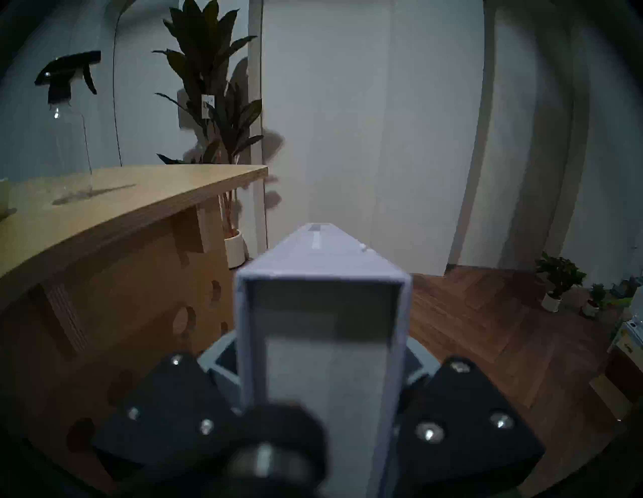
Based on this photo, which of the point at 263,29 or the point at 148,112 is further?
the point at 148,112

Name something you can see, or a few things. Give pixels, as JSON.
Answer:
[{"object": "box", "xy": [323, 313]}]

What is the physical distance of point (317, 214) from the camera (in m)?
1.762

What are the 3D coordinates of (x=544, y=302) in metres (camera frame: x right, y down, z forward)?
(1.331, 0.312, 1.230)

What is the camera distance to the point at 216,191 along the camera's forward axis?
312 millimetres

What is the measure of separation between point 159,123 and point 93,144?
0.648 m

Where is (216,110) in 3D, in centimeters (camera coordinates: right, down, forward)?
(-56.1, -76.9, 126.5)

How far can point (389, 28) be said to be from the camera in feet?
3.983

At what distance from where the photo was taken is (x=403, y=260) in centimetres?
158.3

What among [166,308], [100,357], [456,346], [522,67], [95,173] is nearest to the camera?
[100,357]

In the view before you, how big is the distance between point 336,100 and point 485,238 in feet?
4.511

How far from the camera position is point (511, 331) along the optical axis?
3.545 ft

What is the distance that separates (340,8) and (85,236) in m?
1.799

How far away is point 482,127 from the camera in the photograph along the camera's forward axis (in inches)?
53.36

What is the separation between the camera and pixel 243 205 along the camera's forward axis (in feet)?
5.304

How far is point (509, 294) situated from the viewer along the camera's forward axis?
4.535 ft

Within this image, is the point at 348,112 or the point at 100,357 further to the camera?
the point at 348,112

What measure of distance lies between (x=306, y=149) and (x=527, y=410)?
1.748 meters
